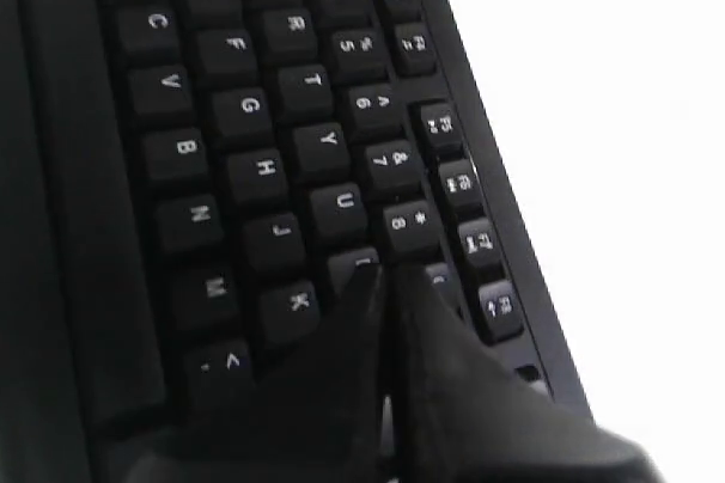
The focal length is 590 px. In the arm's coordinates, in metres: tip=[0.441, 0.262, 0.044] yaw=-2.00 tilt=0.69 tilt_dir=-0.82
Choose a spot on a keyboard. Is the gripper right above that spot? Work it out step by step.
Keyboard: pixel (261, 124)
Where the gripper would land: (342, 336)
Error right in the image ≈ -0.024 m
Error up in the image ≈ 0.056 m
Image right, in the arm's axes = (cos(yaw), sin(yaw)) = (cos(-2.00), sin(-2.00)) = (-0.416, -0.909)
Image up, in the arm's axes = (-sin(yaw), cos(yaw)) = (0.909, -0.416)
Move = error right × image right + error up × image up = -0.024 × (-0.416, -0.909) + 0.056 × (0.909, -0.416) = (0.061, -0.001) m
Goal = tip + move = (0.441, 0.262) + (0.061, -0.001) = (0.502, 0.261) m
Distance to move = √(0.061² + (-0.001)²) = 0.061 m
Lined up (within 0.02 m)? 0.061 ≥ 0.02, so no
